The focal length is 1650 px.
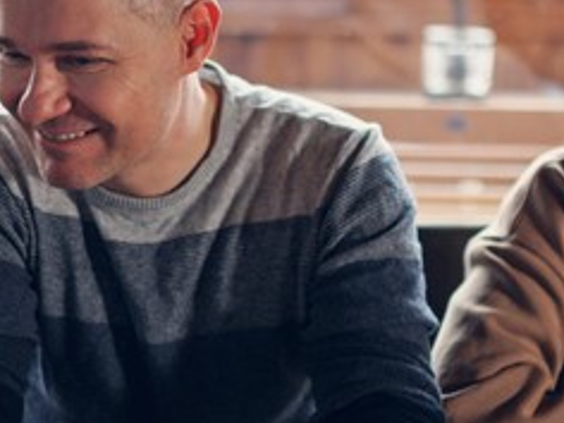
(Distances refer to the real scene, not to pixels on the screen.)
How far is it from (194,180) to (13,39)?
0.27m

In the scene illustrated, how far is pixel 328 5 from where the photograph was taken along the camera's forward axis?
2604 mm

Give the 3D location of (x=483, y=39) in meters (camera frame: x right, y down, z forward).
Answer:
(0.32, -0.28, 2.68)

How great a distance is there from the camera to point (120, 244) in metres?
1.74

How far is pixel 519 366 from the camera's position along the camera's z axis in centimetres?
179

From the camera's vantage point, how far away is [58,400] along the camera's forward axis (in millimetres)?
1822

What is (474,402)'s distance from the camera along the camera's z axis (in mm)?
1742

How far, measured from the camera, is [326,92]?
265 cm

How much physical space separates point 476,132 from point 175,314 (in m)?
1.08

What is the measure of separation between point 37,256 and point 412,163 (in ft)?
3.61

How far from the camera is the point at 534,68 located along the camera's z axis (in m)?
2.71

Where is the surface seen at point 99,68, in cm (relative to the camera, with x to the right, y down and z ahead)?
(-18, -14, 161)

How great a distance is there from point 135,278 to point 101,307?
5 centimetres

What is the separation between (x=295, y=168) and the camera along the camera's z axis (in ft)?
5.82

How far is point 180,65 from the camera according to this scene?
1.70 metres

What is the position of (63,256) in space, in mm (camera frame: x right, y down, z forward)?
(-232, 48, 1737)

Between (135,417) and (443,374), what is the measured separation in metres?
0.34

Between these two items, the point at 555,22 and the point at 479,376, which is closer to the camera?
the point at 479,376

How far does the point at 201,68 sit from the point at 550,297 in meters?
0.46
